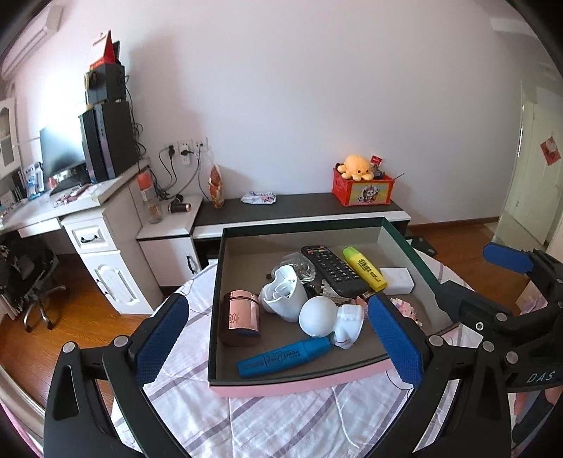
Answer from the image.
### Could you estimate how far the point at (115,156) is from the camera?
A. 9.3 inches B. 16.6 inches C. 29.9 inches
C

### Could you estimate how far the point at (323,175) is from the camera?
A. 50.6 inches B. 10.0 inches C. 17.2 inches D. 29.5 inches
A

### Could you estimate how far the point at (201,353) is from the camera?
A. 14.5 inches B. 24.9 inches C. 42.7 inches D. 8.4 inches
D

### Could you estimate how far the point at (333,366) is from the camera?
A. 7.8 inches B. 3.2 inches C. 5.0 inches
A

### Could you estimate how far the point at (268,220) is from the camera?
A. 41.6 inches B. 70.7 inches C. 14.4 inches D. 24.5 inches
A

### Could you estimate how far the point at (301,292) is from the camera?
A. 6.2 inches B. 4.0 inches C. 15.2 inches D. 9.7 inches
D

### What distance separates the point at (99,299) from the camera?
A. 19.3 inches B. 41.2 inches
B

